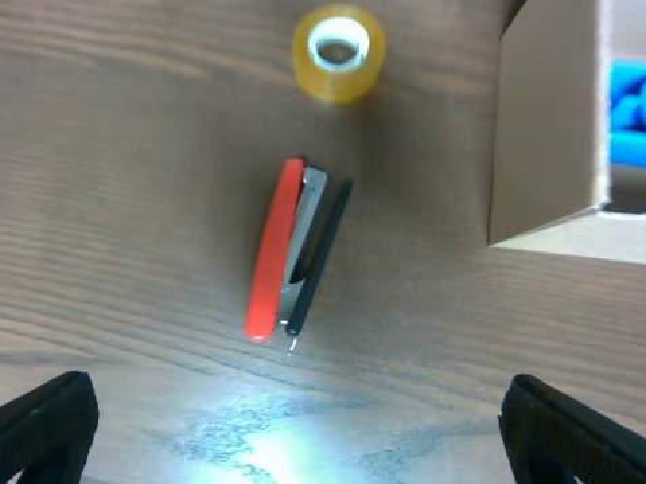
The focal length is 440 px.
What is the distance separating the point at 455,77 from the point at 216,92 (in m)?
0.149

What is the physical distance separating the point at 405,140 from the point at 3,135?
0.821ft

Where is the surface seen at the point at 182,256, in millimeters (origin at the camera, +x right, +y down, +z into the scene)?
(-83, 8, 252)

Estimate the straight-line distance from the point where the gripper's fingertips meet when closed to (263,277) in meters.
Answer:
0.138

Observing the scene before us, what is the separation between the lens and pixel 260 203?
25.8cm

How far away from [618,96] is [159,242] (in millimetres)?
271

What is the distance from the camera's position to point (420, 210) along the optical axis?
261mm

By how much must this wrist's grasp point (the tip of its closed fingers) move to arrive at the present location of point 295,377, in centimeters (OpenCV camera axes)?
(-0.9, 4.2, 14.9)

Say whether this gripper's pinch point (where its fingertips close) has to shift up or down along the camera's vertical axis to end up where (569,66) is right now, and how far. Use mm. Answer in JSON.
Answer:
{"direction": "up", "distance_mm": 107}

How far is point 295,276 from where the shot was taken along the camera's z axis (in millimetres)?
242

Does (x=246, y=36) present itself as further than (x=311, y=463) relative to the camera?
Yes

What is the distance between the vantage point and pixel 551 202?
0.626 feet

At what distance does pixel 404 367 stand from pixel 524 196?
0.360 ft

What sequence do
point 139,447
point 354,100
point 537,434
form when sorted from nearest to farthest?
1. point 537,434
2. point 139,447
3. point 354,100

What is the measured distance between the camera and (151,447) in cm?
23.5

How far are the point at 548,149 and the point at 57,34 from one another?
0.976 ft

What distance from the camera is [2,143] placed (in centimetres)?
25.9

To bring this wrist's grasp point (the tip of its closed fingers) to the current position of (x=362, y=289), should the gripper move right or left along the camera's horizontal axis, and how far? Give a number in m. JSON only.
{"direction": "right", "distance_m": 0.029}

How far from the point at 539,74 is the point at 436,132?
6.5cm

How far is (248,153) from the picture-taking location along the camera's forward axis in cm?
26.3

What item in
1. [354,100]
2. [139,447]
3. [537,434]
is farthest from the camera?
[354,100]

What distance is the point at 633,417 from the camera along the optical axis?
246 mm

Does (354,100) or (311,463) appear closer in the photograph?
(311,463)

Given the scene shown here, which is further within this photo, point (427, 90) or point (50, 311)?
point (427, 90)

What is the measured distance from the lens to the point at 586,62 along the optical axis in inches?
6.91

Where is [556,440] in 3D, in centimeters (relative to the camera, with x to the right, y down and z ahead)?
(4.2, 3.6, 8.1)

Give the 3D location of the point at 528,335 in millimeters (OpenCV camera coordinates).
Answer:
(115, 53, 251)
